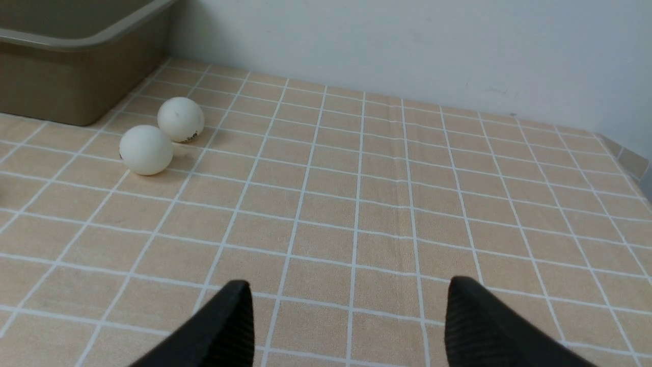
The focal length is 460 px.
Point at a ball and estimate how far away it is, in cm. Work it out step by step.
Location: (180, 118)
Opposite edges: (164, 102), (197, 135)
Apparent span = √((197 - 164)² + (135 - 102)²) = 47 px
Real span ≈ 3.9 cm
Distance from the camera = focal length × real span / apparent span = 460 × 3.9 / 47 = 38.2 cm
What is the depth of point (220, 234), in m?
0.338
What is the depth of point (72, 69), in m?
0.369
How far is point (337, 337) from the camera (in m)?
0.283
